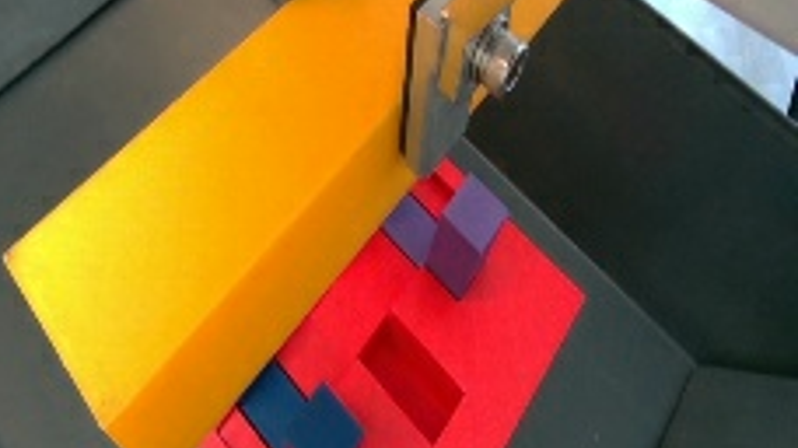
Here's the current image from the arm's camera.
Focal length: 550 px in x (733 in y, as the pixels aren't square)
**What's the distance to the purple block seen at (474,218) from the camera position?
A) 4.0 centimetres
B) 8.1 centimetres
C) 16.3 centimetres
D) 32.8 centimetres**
D

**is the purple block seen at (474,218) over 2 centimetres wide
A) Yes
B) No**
A

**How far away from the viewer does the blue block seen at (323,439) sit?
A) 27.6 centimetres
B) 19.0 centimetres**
A

